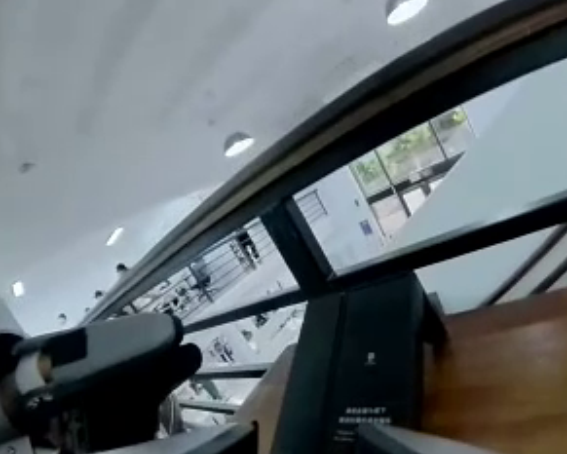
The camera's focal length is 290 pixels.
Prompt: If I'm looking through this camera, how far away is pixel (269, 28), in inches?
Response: That's 186.3 in.

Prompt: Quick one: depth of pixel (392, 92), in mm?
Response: Somewhere near 432 mm.

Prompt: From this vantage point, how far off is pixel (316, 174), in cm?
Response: 57.4 cm, roughly.

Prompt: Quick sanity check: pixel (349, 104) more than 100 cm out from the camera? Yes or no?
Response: No

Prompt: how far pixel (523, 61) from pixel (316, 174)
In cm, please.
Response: ~39.2 cm

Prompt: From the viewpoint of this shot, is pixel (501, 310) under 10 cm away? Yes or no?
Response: No

